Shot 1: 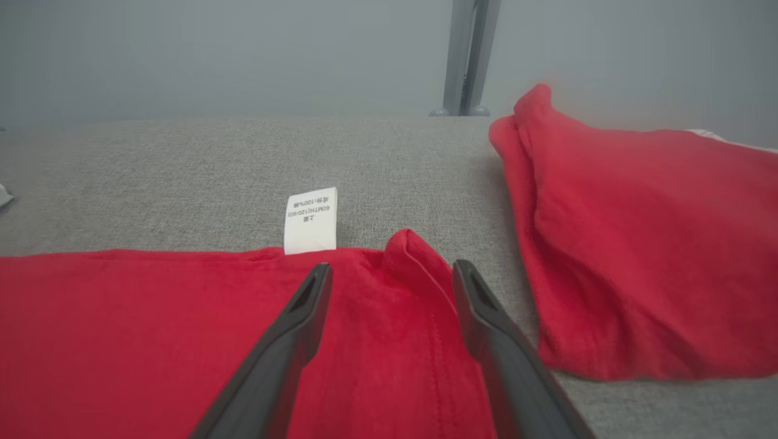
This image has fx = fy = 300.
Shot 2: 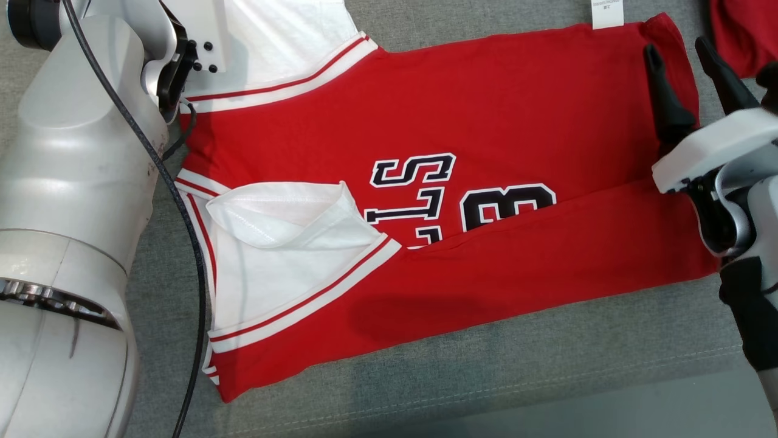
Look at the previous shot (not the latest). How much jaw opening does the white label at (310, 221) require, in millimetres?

25 millimeters

